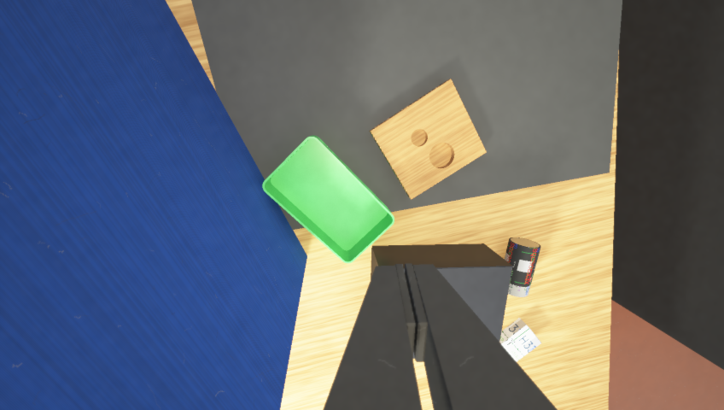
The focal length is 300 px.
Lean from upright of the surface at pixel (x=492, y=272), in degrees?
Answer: 90
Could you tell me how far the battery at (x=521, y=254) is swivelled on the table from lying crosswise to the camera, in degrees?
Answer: 85
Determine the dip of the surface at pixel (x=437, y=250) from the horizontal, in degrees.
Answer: 90
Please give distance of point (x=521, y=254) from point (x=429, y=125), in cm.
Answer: 17.5
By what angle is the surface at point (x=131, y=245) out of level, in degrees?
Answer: 90
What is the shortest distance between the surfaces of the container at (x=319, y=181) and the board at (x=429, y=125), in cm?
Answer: 2.6
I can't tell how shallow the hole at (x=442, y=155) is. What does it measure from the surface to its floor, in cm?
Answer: 0.8
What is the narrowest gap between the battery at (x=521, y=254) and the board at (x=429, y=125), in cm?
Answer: 10.6
